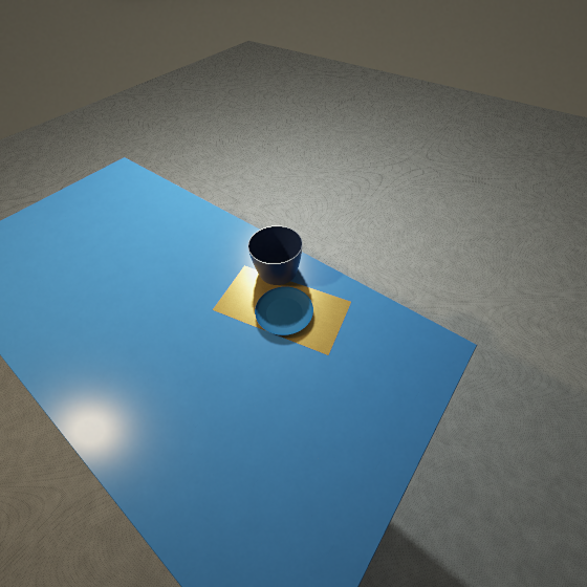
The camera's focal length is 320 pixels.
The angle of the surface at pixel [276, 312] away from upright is 90 degrees.
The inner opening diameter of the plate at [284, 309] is 19.6cm.
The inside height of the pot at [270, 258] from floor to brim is 13.4cm.
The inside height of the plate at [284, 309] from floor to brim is 1.8cm.
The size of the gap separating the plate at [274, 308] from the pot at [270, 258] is 2.0cm.
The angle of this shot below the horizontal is 53 degrees.
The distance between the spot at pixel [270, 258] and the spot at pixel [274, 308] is 23.9cm.
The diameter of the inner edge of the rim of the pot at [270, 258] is 18.4cm.
